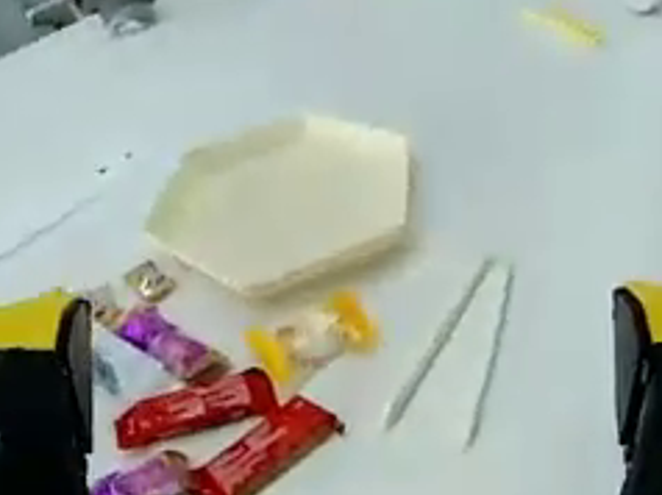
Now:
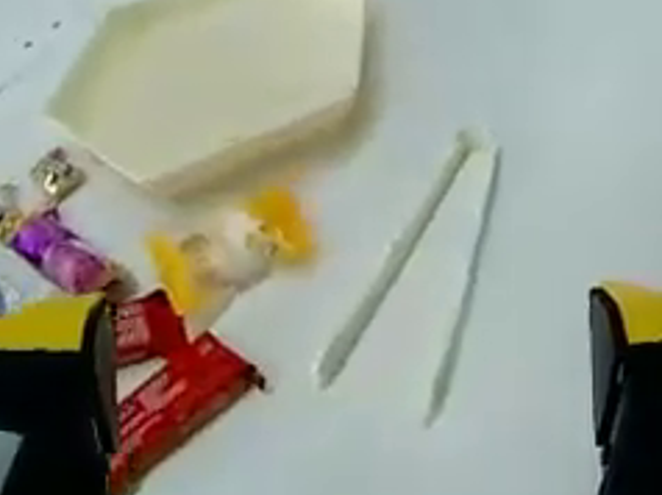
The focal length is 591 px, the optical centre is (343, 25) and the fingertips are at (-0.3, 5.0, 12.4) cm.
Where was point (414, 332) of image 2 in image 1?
[453, 392]
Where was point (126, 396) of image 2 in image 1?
[237, 442]
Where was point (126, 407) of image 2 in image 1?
[237, 449]
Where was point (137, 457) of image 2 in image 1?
[245, 485]
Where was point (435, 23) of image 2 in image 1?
[462, 171]
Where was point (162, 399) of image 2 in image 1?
[265, 442]
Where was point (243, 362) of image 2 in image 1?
[327, 414]
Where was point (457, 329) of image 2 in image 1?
[485, 389]
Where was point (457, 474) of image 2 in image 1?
[489, 487]
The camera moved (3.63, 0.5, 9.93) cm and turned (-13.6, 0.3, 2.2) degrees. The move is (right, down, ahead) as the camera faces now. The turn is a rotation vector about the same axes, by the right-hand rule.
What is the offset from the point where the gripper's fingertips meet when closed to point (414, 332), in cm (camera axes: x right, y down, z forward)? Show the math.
Match in image 1: (453, 392)
Lens distortion: too large to triangulate
Estimated depth ≈ 21.0 cm
Right of the camera ≈ 2.8 cm
Down from the camera ≈ 12.1 cm
From the fingertips = (right, down, depth) - fingertips = (2.8, 12.1, 21.0) - (-0.3, 5.0, 12.4) = (3.1, 7.1, 8.6) cm
Between the fingers? no
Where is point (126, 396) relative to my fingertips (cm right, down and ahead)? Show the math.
Match in image 1: (237, 442)
Lens distortion: too large to triangulate
Estimated depth ≈ 18.9 cm
Right of the camera ≈ -8.6 cm
Down from the camera ≈ 14.7 cm
From the fingertips = (right, down, depth) - fingertips = (-8.6, 14.7, 18.9) - (-0.3, 5.0, 12.4) = (-8.3, 9.7, 6.5) cm
Between the fingers? no
